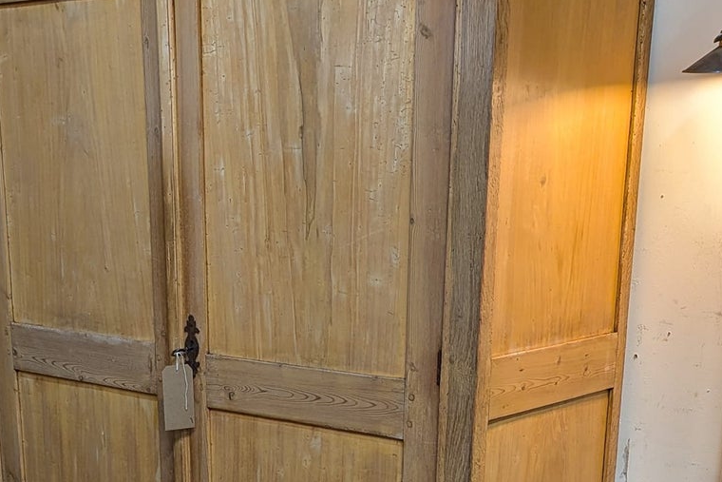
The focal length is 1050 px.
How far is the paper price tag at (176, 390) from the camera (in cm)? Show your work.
Endpoints: (178, 356), (181, 431)
Real span ≈ 14.4 cm
Span in pixels = √((181 − 178)² + (431 − 356)²) = 75 px
Depth = focal length × real span / span in pixels = 1050 × 14.4 / 75 = 201.6 cm
